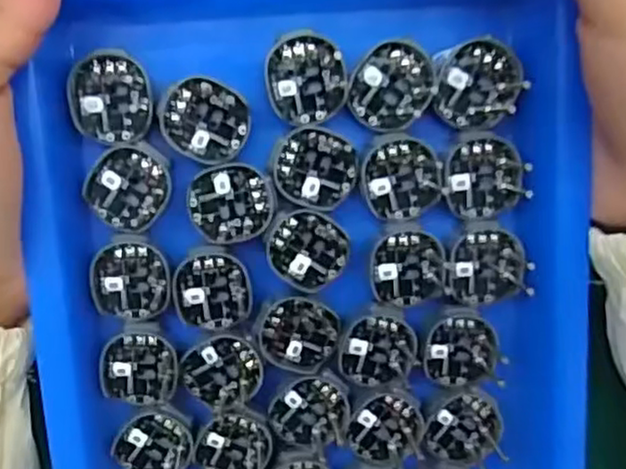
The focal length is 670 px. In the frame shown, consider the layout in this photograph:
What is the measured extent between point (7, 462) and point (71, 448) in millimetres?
21

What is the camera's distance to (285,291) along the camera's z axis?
224mm

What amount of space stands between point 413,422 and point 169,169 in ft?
0.395

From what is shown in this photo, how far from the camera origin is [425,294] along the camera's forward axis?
23.0cm

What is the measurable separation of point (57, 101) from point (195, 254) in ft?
0.207

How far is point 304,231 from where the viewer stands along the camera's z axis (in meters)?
0.223

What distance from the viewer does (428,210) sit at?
0.226 meters

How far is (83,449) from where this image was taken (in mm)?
213

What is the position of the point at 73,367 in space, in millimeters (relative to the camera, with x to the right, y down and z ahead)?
(-76, 42, 209)

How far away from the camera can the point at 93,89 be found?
210 mm

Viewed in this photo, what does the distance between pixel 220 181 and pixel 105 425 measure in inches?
3.54

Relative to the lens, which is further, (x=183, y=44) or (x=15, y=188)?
(x=183, y=44)

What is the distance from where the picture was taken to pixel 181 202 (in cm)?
21.7

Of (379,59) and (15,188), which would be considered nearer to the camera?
(15,188)

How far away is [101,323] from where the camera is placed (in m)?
0.218

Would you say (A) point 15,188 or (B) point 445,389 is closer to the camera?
(A) point 15,188

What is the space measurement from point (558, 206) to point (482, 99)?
0.042 m

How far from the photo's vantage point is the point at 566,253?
217mm

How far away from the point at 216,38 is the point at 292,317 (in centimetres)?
9.5

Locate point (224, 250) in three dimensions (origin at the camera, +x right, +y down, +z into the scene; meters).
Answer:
(-0.029, 0.005, 0.221)

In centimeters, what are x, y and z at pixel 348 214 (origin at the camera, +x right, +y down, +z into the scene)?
(1.2, -0.7, 22.4)
